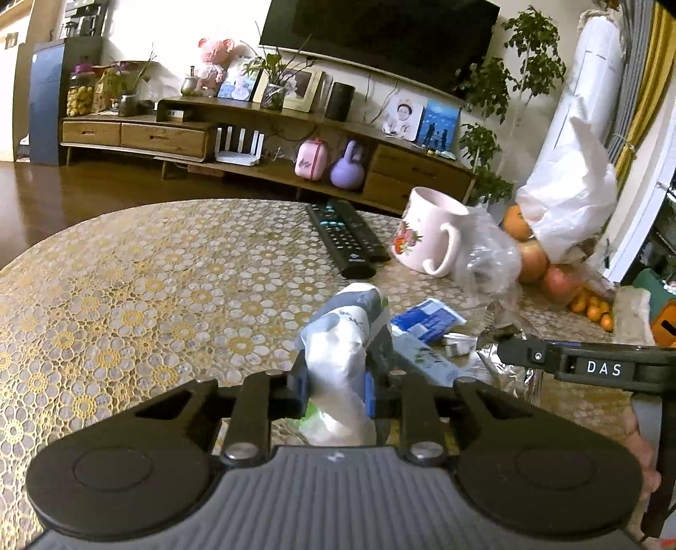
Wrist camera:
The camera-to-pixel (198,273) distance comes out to 29 cm.
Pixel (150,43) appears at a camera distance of 130 cm.
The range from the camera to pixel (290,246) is 38 cm.
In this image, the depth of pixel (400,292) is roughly 36 cm.
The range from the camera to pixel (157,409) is 7 cm.
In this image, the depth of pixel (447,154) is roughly 155 cm.
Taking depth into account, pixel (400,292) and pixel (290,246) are 14 cm apart.
